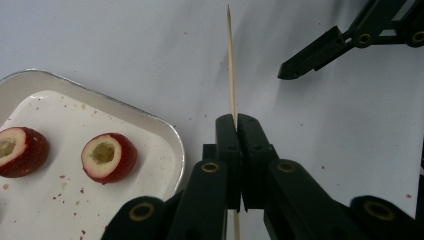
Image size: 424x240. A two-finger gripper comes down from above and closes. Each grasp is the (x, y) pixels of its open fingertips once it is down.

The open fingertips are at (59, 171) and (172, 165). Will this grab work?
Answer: Yes

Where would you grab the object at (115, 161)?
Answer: [[69, 163], [162, 160]]

